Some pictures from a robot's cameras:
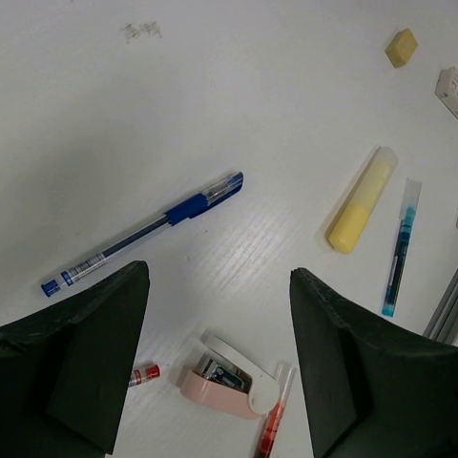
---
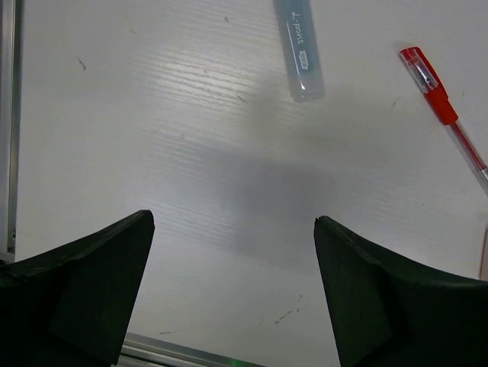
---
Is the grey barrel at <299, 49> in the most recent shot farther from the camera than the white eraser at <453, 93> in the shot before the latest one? No
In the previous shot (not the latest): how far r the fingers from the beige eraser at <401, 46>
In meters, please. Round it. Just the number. 0.34
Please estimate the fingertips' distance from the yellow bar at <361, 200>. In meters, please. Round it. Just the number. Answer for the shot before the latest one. 0.22
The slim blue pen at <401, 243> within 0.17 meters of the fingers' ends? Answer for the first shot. No
